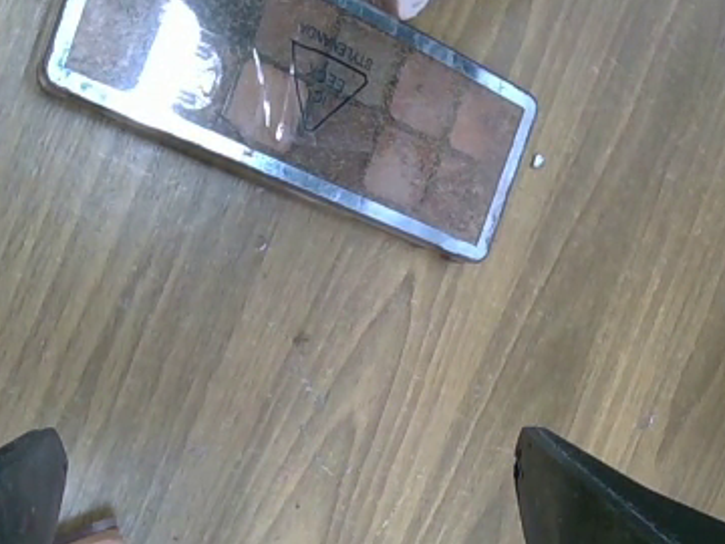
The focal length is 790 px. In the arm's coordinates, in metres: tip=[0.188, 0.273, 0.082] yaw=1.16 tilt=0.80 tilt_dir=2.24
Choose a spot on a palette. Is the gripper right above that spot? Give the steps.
Palette: pixel (198, 35)
Spot straight below the gripper: (182, 374)
Error right in the image ≈ 0.004 m
Error up in the image ≈ 0.085 m
Image right, in the arm's axes = (cos(yaw), sin(yaw)) = (cos(1.16), sin(1.16)) = (0.399, 0.917)
Image up, in the arm's axes = (-sin(yaw), cos(yaw)) = (-0.917, 0.399)
Move = error right * image right + error up * image up = 0.004 * (0.399, 0.917) + 0.085 * (-0.917, 0.399) = (-0.076, 0.038) m
New position = tip + move = (0.188, 0.273) + (-0.076, 0.038) = (0.112, 0.311) m
Distance to move = sqrt((-0.076)^2 + 0.038^2) = 0.085 m
Lined up (within 0.02 m)? 0.085 >= 0.02, so no
